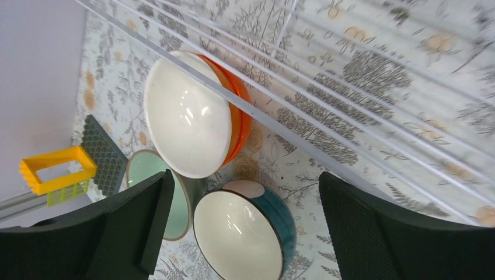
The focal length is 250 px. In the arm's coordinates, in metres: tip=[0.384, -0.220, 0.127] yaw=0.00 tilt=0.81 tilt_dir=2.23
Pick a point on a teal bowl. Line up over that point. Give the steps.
Teal bowl: pixel (246, 230)
Where the gripper would land: (311, 135)
Offset right in the picture ≈ -0.075 m
Offset up in the picture ≈ -0.135 m
Picture right, in the arm's axes = (cos(yaw), sin(yaw)) = (cos(0.00), sin(0.00)) = (1.000, 0.000)
Picture up, in the arm's axes = (-sin(yaw), cos(yaw)) = (0.000, 1.000)
Move = offset right × picture right + offset up × picture up = -0.075 × (1.000, 0.000) + (-0.135) × (0.000, 1.000) = (-0.075, -0.135) m
New position = tip + move = (0.384, -0.220) + (-0.075, -0.135) = (0.309, -0.355) m
Distance to move = √((-0.075)² + (-0.135)²) = 0.154 m
Already lined up (within 0.02 m)? 0.154 ≥ 0.02, so no
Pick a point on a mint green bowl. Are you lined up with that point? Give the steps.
Mint green bowl: pixel (179, 211)
Where the gripper would land: (311, 135)
Offset right in the picture ≈ -0.160 m
Offset up in the picture ≈ -0.119 m
Picture right, in the arm's axes = (cos(yaw), sin(yaw)) = (cos(0.00), sin(0.00)) = (1.000, 0.000)
Picture up, in the arm's axes = (-sin(yaw), cos(yaw)) = (0.000, 1.000)
Move = offset right × picture right + offset up × picture up = -0.160 × (1.000, 0.000) + (-0.119) × (0.000, 1.000) = (-0.160, -0.119) m
New position = tip + move = (0.384, -0.220) + (-0.160, -0.119) = (0.224, -0.339) m
Distance to move = √((-0.160)² + (-0.119)²) = 0.199 m
Lined up (within 0.02 m)? 0.199 ≥ 0.02, so no
